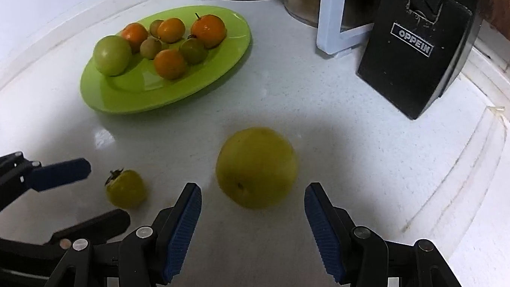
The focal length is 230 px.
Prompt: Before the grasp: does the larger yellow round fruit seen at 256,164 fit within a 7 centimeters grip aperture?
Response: yes

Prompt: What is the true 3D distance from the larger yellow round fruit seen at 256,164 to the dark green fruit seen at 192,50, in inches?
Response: 6.3 inches

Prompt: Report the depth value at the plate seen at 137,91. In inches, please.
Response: 8.8 inches

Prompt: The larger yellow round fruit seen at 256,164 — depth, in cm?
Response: 12.1 centimeters

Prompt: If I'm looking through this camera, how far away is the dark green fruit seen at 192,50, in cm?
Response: 22.9 centimeters

